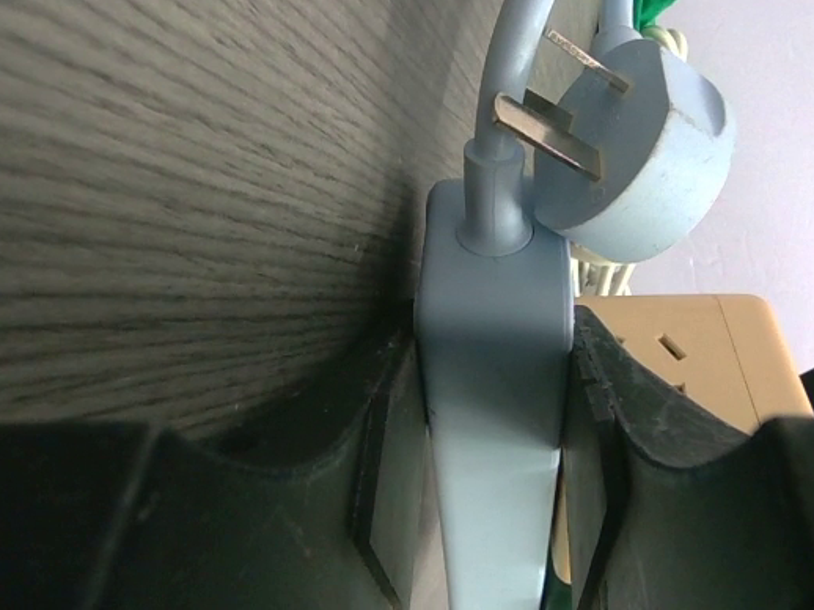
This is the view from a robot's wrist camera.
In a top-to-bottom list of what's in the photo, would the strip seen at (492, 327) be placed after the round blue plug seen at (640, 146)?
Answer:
yes
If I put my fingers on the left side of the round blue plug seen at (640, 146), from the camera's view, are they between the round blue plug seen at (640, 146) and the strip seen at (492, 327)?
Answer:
yes
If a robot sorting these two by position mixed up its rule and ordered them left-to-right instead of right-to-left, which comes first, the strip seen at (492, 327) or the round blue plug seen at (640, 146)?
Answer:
the strip
